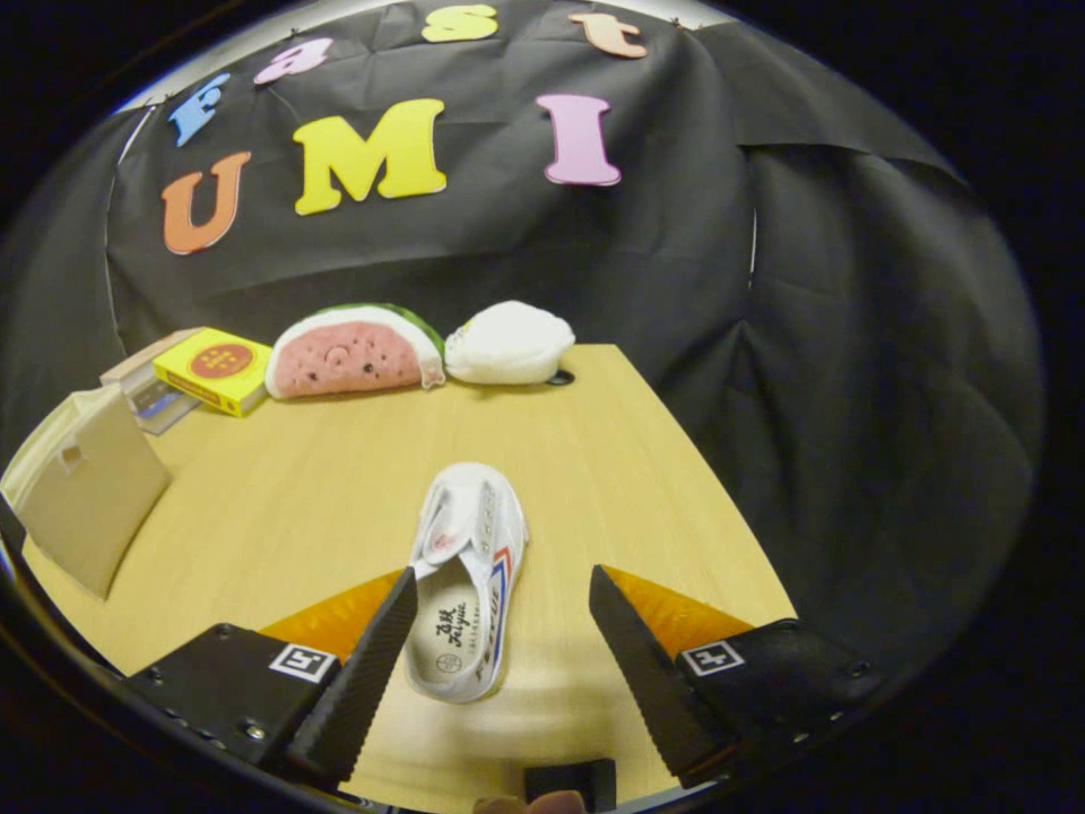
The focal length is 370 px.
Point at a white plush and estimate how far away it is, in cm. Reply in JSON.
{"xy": [510, 340], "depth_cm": 49.1}
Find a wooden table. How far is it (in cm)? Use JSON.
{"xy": [307, 487], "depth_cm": 34.3}
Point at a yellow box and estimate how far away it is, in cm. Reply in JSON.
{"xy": [214, 369], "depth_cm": 48.7}
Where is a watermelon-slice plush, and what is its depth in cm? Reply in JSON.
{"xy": [354, 353], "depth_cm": 49.3}
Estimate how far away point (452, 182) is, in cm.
60.3
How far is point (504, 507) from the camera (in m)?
0.26
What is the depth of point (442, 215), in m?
0.64
